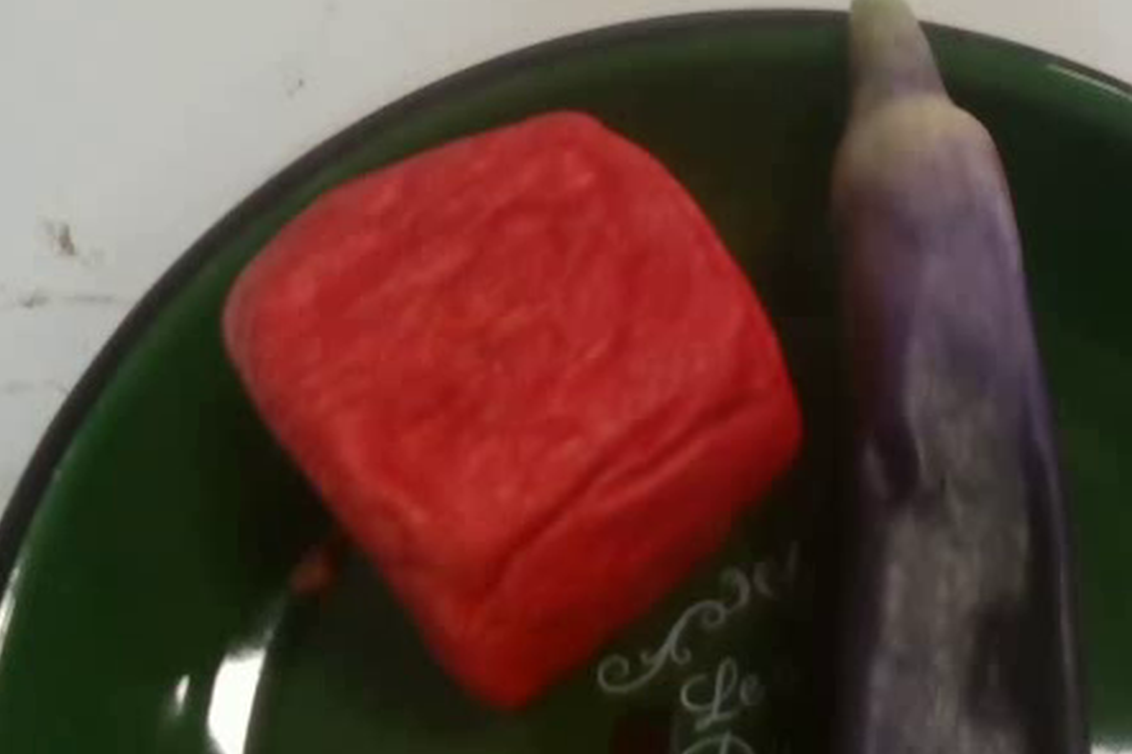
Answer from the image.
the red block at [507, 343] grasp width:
2.2 in
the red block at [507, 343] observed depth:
7.3 in
